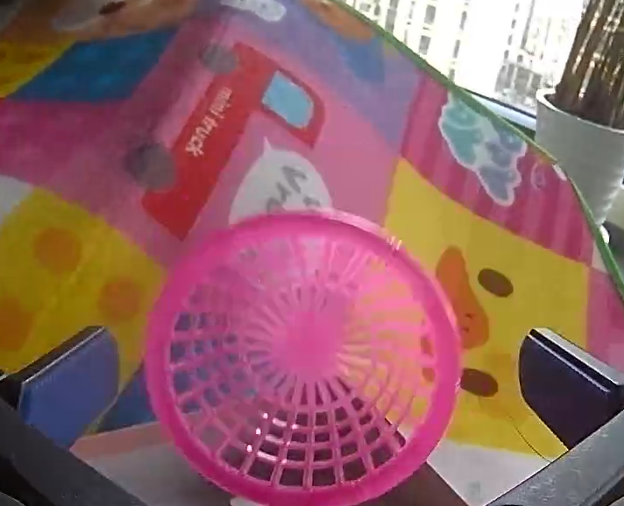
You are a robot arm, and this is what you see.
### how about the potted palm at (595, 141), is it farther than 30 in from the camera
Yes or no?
yes

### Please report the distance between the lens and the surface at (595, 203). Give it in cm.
165.3 cm

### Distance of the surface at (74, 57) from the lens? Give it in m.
0.454 m

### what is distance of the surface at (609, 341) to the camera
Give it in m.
0.482 m

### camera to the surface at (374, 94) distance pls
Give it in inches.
19.5 in

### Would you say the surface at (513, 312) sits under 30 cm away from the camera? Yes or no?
no

